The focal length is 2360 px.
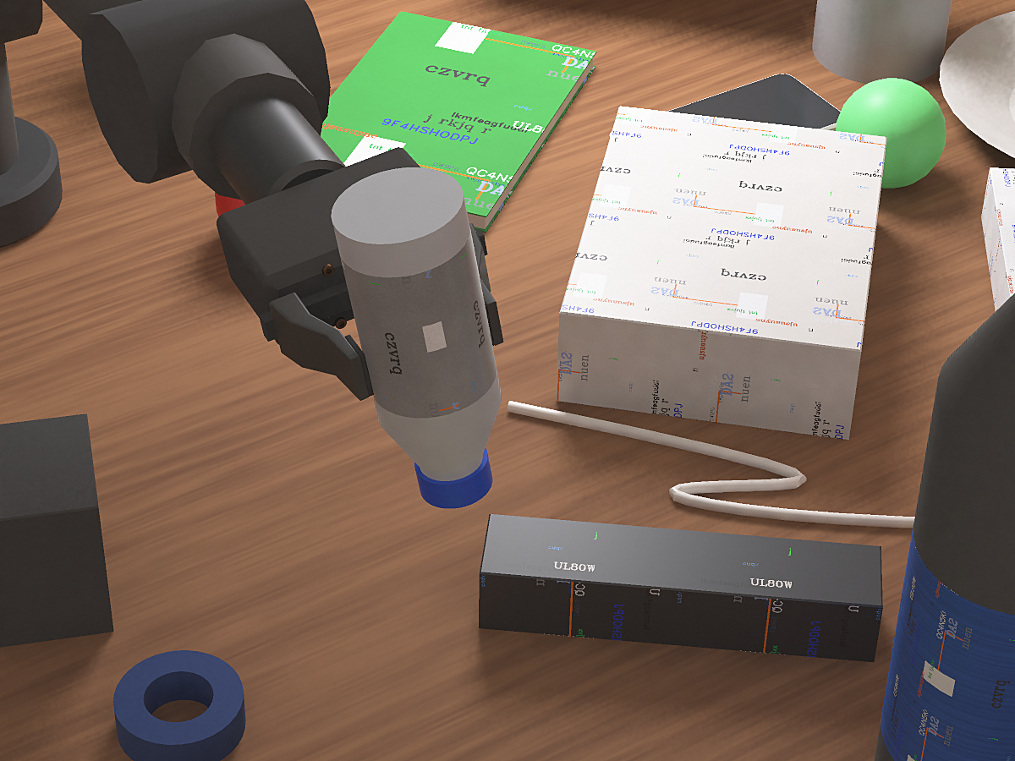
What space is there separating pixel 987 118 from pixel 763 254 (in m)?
0.278

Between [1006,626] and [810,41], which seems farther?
[810,41]

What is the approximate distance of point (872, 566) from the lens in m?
1.134

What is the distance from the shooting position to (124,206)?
1426 mm

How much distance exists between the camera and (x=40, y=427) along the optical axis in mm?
1137

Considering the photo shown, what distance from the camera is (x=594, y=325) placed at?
49.23 inches

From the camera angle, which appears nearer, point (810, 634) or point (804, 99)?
point (810, 634)

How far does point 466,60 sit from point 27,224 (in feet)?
1.048

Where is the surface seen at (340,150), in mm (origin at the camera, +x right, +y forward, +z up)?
(-103, 1455, 141)

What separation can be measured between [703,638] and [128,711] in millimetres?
275

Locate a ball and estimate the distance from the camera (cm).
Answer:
(901, 126), 140.9 cm

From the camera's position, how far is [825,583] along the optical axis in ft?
3.689

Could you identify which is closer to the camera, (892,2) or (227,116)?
(227,116)

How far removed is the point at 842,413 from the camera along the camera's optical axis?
4.119 feet

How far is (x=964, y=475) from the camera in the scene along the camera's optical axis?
0.918 metres

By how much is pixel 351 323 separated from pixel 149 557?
8.50 inches

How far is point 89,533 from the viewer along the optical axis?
1102mm

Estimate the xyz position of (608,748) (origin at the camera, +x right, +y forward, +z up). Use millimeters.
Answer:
(47, 1091, -170)

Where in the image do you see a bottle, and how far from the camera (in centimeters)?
(422, 325), 87.9 centimeters
